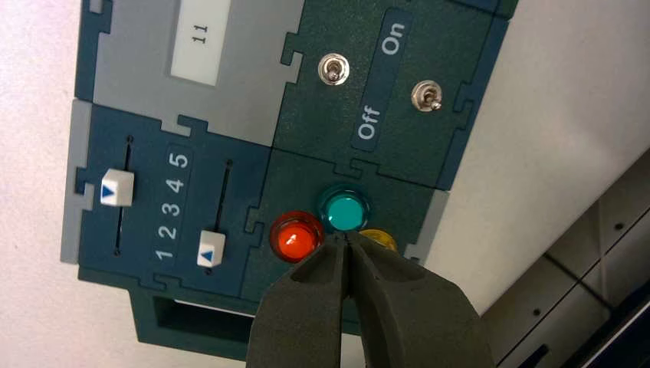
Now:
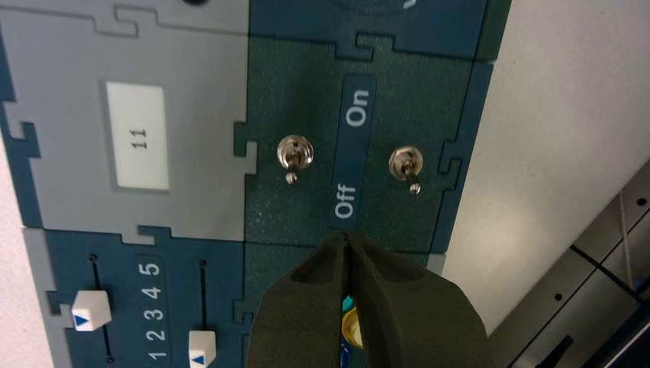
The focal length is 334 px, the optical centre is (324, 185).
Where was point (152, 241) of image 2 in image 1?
[188, 132]
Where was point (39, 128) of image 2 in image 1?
[116, 6]
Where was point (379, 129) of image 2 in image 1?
[408, 60]
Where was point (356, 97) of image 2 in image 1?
[393, 29]
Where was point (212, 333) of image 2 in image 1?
[223, 236]
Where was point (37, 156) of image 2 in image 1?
[108, 32]
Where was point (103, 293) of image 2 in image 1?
[131, 175]
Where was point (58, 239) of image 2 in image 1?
[103, 116]
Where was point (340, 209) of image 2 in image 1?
[363, 130]
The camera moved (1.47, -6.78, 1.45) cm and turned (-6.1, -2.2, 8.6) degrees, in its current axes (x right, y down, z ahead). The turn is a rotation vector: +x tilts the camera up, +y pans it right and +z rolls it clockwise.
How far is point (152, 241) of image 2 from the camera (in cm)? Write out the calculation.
In image 1: (188, 132)
Lens distortion: small
Corrected for the turn = (188, 132) rotated by (6.1, 2.2, -8.6) degrees = (191, 116)
Disparity in y = 116 - 241 = -125 px
Pixels from centre = 116 - 185 = -69 px
Depth = (focal length * move down - pixels from centre * move ahead) / disparity = (334 * (-6.78) - (-69) * 1.45) / (-125) = (-2264.52 - (-100.05)) / (-125) = -2164.47 / (-125) = 17.3 cm
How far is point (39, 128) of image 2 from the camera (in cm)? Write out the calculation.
In image 1: (116, 6)
Lens distortion: small
Corrected for the turn = (116, 6) rotated by (6.1, 2.2, -8.6) degrees = (94, -3)
Disparity in y = -3 - 128 = -131 px
Pixels from centre = -3 - 185 = -188 px
Depth = (focal length * move down - pixels from centre * move ahead) / disparity = (334 * (-6.78) - (-188) * 1.45) / (-131) = (-2264.52 - (-272.6)) / (-131) = -1991.92 / (-131) = 15.2 cm
